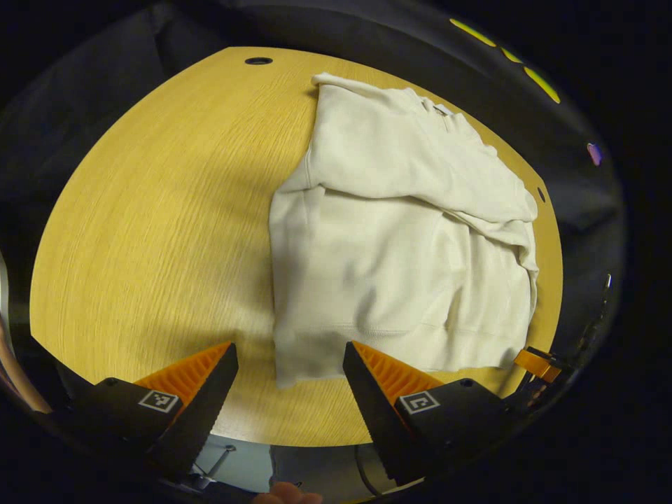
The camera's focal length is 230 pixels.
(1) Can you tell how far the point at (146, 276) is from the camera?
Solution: About 13.6 cm from the camera.
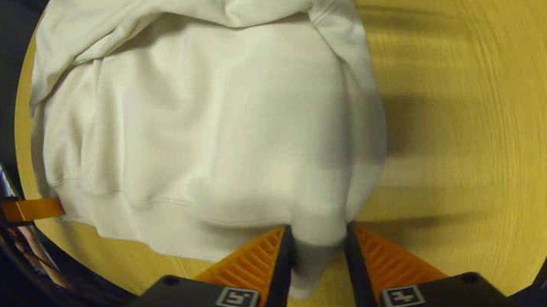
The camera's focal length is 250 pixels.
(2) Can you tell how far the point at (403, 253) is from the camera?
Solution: About 9.8 cm from the camera.
